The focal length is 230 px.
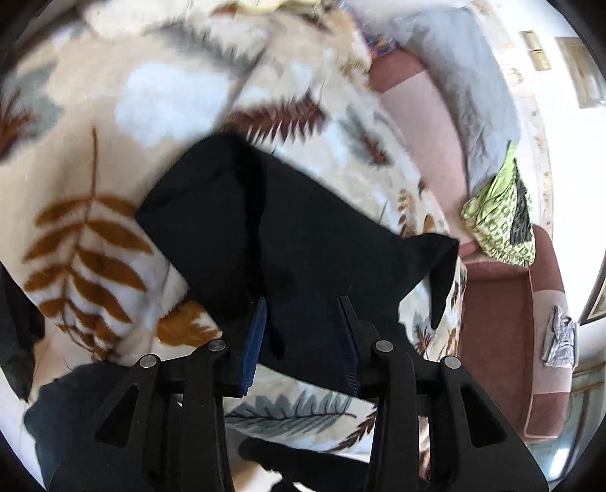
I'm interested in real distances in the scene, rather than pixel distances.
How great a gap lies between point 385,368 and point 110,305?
0.452 ft

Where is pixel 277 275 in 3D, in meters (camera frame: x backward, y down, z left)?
(-0.178, 0.022, 0.017)

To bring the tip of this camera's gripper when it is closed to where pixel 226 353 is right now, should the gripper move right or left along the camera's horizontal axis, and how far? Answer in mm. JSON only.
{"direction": "left", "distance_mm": 25}

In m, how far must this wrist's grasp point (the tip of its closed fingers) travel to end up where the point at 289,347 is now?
0.067

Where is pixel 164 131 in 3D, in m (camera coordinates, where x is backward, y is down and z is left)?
(-0.125, -0.079, 0.092)

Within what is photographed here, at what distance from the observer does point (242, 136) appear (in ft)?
0.528

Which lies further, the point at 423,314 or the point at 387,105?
the point at 387,105

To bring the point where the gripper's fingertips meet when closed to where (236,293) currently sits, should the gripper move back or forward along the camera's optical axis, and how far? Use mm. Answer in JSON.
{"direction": "forward", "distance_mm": 22}

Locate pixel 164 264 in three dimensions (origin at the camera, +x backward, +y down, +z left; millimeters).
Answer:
(-122, 10, 81)

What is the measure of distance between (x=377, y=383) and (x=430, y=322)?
48.2 centimetres

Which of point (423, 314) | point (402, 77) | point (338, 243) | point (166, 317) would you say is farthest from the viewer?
point (402, 77)

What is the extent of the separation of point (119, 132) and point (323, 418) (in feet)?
1.007

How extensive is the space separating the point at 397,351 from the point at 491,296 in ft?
3.547

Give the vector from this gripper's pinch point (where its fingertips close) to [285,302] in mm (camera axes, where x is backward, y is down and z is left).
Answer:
(-49, 8, 11)

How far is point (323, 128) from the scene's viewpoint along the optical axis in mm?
265

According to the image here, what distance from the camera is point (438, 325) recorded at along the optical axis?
453 millimetres

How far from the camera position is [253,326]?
0.089 meters

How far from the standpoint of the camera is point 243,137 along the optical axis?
162 millimetres

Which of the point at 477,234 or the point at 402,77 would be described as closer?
the point at 402,77

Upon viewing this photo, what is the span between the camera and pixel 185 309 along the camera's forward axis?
0.128 m

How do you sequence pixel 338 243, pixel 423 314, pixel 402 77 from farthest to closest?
pixel 402 77
pixel 423 314
pixel 338 243

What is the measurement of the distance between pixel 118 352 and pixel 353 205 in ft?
0.890

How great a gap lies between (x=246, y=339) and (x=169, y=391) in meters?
0.037

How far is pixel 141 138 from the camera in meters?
0.114

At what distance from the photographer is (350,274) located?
23.9 centimetres

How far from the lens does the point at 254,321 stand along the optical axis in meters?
0.092

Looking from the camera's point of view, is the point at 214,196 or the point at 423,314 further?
the point at 423,314
